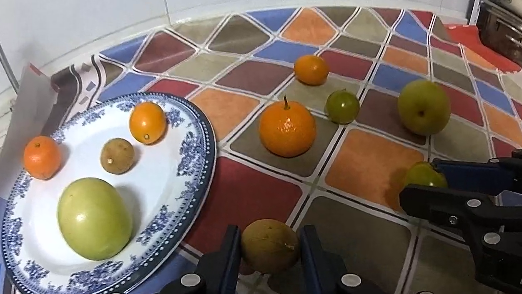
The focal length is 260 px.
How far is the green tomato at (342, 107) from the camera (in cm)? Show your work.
Physical size ≈ 2.9 cm
Endpoints: (342, 89), (342, 124)
Size in pixels = 124 − 89 = 35 px
Distance from the camera = focal length × physical size / size in pixels = 260 × 2.9 / 35 = 21.5 cm
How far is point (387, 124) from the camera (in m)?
0.210
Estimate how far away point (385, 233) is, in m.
0.142
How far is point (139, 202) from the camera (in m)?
0.160
